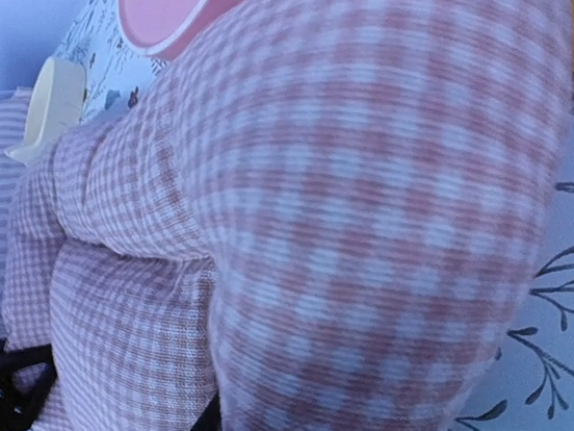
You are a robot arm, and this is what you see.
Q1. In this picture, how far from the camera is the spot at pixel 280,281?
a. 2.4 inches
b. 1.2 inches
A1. a.

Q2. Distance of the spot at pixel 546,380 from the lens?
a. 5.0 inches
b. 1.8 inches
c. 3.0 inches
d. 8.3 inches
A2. c.

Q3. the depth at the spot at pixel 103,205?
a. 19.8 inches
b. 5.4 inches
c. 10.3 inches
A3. b.

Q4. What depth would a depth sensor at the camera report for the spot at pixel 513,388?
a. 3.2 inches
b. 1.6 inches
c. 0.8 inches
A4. a.

